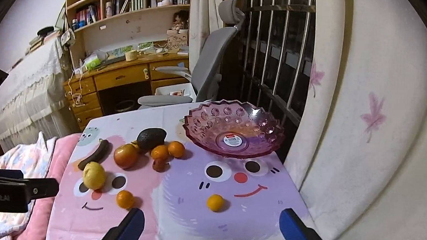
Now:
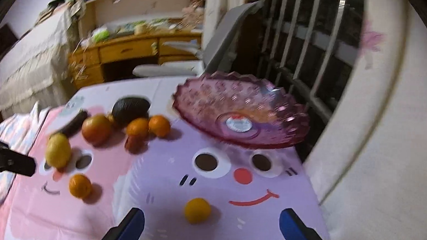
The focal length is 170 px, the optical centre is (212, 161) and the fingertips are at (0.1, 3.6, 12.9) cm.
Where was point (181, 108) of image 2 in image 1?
[192, 135]
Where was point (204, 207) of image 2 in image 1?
[219, 200]
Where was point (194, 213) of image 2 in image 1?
[213, 205]
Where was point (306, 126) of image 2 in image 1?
[282, 136]
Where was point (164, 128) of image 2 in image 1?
[180, 151]
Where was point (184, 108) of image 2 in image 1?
[193, 134]
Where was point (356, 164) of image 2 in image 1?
[317, 159]
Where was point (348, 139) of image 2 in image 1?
[308, 144]
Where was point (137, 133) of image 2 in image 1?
[160, 156]
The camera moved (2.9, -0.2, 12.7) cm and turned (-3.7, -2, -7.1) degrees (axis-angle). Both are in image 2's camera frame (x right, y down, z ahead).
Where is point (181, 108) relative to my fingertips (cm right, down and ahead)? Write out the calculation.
In image 1: (192, 135)
Lens distortion: small
Corrected for the turn = (192, 135) rotated by (3.7, 2, 7.1) degrees = (202, 122)
Parallax in x = 202 - 181 = 21 px
Pixels from centre = 202 - 212 = -10 px
Depth = (focal length · move right - pixels from centre · move ahead) / parallax = (170 · 2.9 - (-10) · 12.7) / 21 = (493 - (-127)) / 21 = 620 / 21 = 29.5 cm
Right of the camera ≈ -5.6 cm
Down from the camera ≈ -9.7 cm
Offset = (right, down, depth) - fingertips = (-5.6, -9.7, 29.5) - (0.1, 3.6, 12.9) = (-5.7, -13.3, 16.6) cm
Is that point where the fingertips would close? no
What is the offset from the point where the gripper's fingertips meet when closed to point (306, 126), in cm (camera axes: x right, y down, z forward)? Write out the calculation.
In image 1: (282, 136)
Lens distortion: too large to triangulate
Estimated depth ≈ 27.8 cm
Right of the camera ≈ 17.8 cm
Down from the camera ≈ -6.6 cm
Offset = (right, down, depth) - fingertips = (17.8, -6.6, 27.8) - (0.1, 3.6, 12.9) = (17.7, -10.2, 14.9) cm
Is that point where the fingertips would close? no
